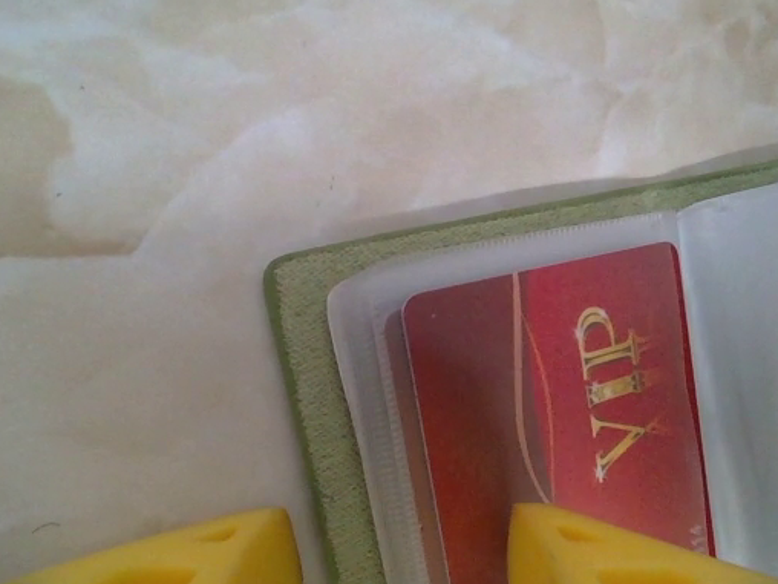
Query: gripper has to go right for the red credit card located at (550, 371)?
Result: yes
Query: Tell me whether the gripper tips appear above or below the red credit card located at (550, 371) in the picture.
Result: below
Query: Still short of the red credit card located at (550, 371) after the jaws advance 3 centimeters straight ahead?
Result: no
